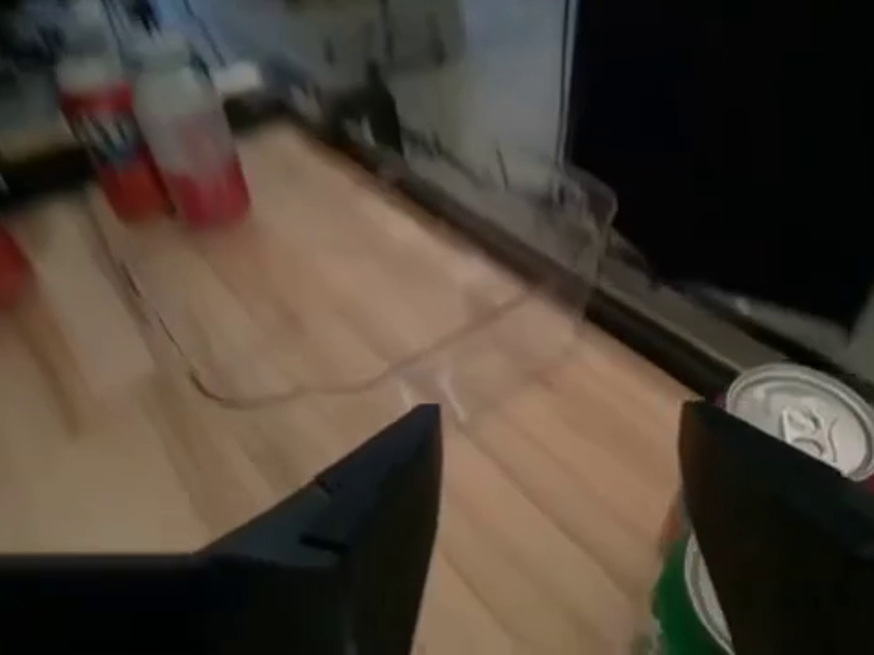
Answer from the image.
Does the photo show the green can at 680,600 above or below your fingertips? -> The green can at 680,600 appears below the fingertips in the photo.
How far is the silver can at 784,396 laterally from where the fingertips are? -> Around 10 centimetres to the right.
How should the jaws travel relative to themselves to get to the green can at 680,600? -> Should be 6 centimetres to the right, 12 centimetres down and 7 centimetres forward.
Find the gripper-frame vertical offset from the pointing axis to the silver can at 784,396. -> The up/down move of the end effector in its own frame that lines it up with the silver can at 784,396 is 5 centimetres down.
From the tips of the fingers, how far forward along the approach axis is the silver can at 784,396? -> It's 11 centimetres.
